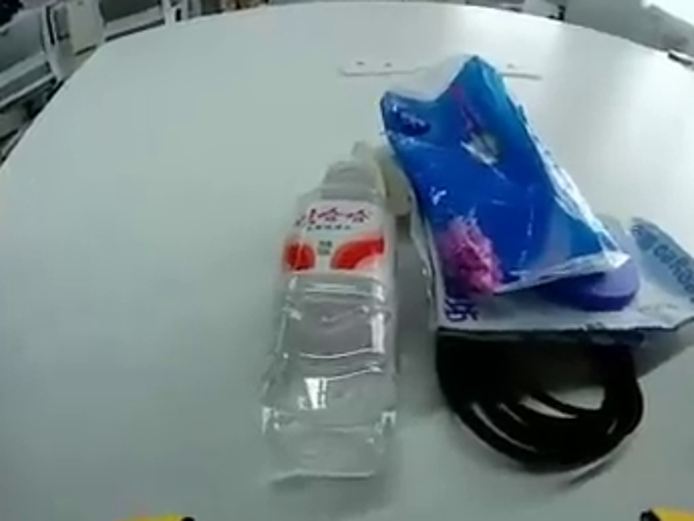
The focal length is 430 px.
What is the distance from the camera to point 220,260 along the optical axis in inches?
9.98

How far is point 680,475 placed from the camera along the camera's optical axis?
0.144 metres

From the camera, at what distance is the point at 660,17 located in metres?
1.811

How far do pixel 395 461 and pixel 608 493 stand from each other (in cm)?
10.2

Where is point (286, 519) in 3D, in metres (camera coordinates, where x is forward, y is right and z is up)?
(0.146, -0.028, -0.101)

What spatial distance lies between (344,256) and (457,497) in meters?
0.111

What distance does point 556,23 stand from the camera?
100.8 cm

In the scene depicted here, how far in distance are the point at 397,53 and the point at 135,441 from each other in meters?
0.574

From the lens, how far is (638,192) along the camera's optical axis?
330 millimetres

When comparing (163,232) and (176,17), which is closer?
(163,232)

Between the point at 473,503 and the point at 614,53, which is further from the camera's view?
the point at 614,53

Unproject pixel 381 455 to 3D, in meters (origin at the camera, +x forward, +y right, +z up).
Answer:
(0.159, 0.012, -0.079)

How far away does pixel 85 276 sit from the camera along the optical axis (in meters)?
0.249

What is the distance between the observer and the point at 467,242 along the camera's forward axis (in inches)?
6.89

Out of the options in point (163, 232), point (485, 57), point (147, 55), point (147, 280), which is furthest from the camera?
point (147, 55)

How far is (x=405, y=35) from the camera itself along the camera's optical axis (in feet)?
2.152

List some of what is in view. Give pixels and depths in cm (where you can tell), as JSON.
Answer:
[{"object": "white table", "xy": [123, 236], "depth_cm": 27.5}, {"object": "blue plastic packet", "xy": [489, 194], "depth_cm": 19.2}, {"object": "clear water bottle", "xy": [330, 338]}, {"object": "flat clear pouch", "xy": [646, 282]}]

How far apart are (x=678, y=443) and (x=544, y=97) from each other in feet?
1.487
